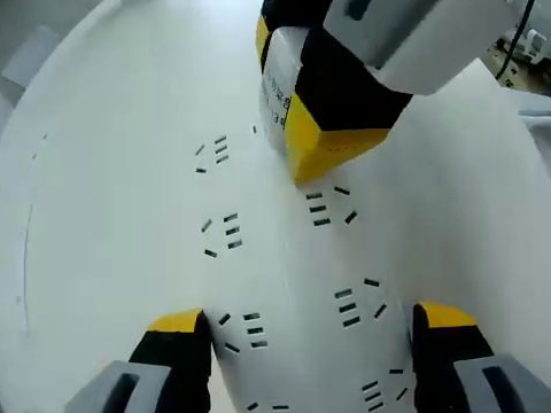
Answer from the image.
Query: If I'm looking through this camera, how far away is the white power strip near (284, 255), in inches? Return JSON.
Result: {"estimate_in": 4.1}
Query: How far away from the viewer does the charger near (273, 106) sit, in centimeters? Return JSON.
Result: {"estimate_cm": 9.3}
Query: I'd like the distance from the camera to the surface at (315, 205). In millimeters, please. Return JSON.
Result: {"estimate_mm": 112}
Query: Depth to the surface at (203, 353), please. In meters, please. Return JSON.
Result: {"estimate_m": 0.076}
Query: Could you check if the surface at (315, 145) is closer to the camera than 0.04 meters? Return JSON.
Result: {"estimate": false}
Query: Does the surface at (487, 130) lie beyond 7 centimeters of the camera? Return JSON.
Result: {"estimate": true}
